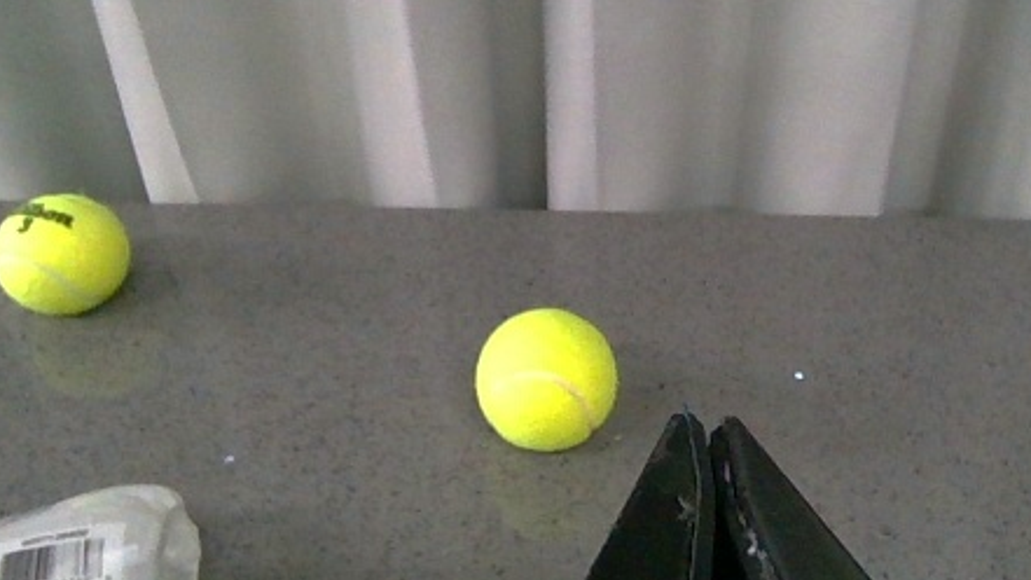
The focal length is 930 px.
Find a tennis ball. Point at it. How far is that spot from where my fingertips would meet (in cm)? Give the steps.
Where the fingertips would meet: pixel (682, 442), depth ≈ 10.0 cm
Tennis ball: pixel (548, 373), depth ≈ 42.2 cm
Ahead = object depth − fingertip depth = 42.2 − 10.0 = 32.2 cm
Right of the fingertips ≈ -3.5 cm
Down from the fingertips ≈ 4.1 cm
Straight-line distance = √(ahead² + right² + down²) = √(32.2² + (-3.5)² + 4.1²) = 32.6 cm
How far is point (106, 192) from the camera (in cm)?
69.6
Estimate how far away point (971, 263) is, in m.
0.604
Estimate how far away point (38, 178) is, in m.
0.662
